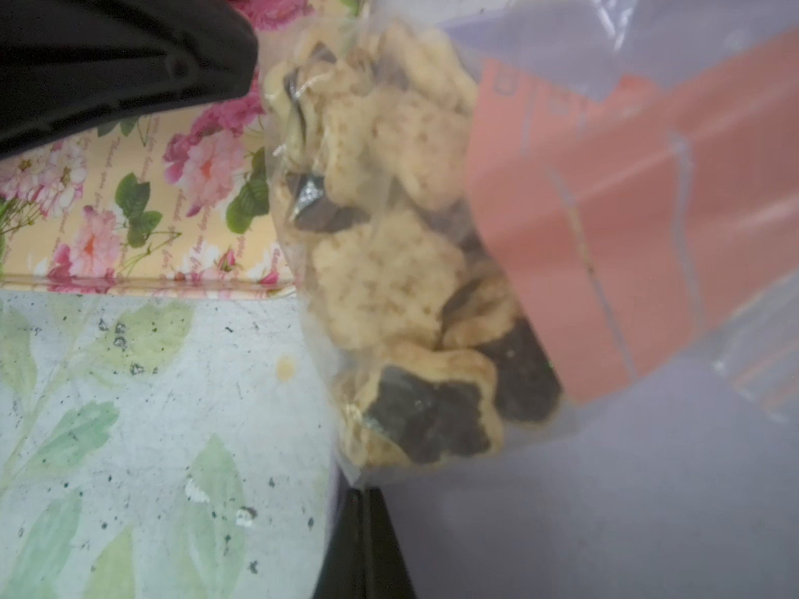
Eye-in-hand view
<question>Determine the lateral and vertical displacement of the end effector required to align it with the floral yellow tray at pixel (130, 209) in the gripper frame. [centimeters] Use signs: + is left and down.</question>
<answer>[10.9, -5.4]</answer>
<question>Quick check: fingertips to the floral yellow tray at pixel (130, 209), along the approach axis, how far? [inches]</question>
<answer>3.8</answer>
